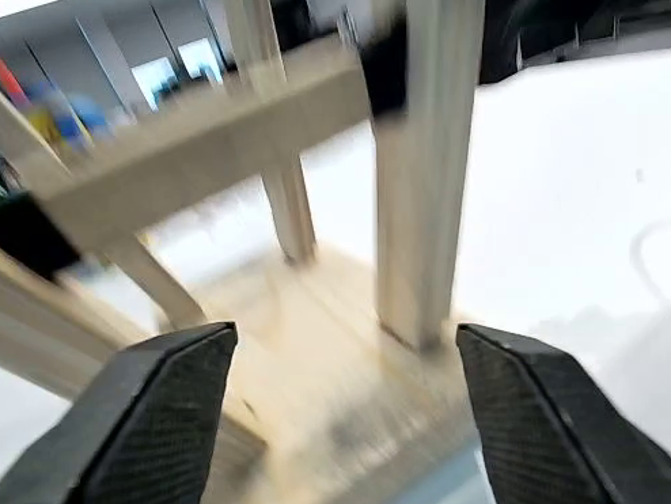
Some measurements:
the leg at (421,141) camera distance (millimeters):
138
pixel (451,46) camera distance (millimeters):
123
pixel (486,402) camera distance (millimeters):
80
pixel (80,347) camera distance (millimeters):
97
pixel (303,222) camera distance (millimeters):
305
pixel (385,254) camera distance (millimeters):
181
